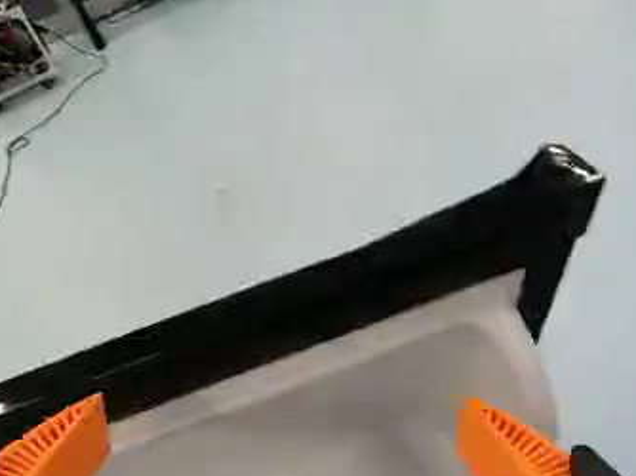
**What is the depth value of the surface at [581, 103]? In m, please.**
Roughly 1.60m from the viewpoint.

**Please give distance of the surface at [610, 233] from the surface at [191, 71]. In m, please.**
Roughly 1.99m in a straight line.

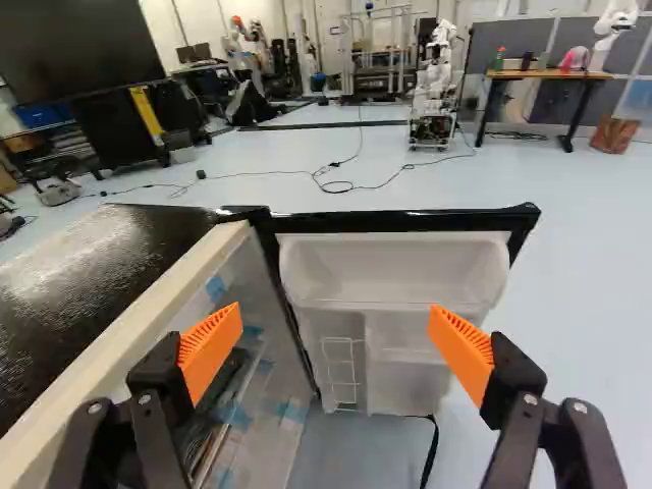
**What is the depth value of the surface at [476, 261]? In m, please.**
Roughly 0.44m from the viewpoint.

**Please give distance of the surface at [476, 261] from the surface at [289, 63]. In m, please.**
Roughly 7.99m in a straight line.

